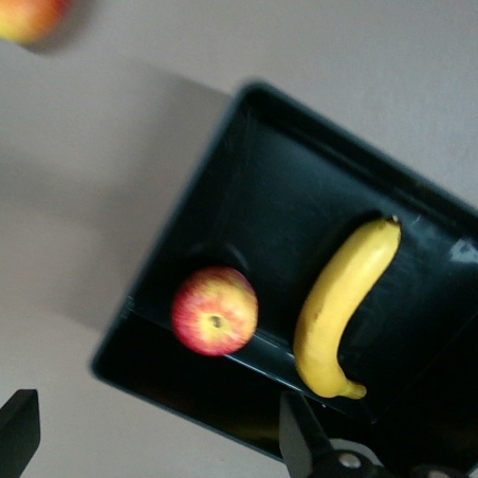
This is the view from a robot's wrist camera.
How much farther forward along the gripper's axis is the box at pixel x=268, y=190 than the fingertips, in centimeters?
The box at pixel x=268, y=190: 20.4 cm.
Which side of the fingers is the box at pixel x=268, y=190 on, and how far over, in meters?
It comes to 0.082 m to the right.
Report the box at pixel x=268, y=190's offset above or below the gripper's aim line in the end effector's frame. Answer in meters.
It's 0.104 m up in the gripper's frame.
